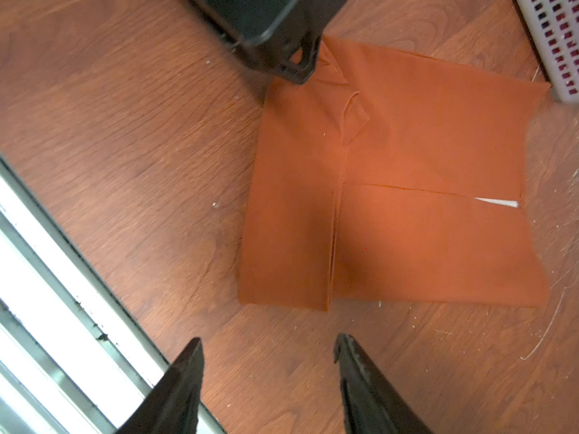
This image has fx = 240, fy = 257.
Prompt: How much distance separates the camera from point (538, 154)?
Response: 13.5 inches

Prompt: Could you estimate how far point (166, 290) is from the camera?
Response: 6.7 inches

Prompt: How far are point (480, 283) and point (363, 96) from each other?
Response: 9.6 inches

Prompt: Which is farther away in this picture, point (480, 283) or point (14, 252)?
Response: Point (480, 283)

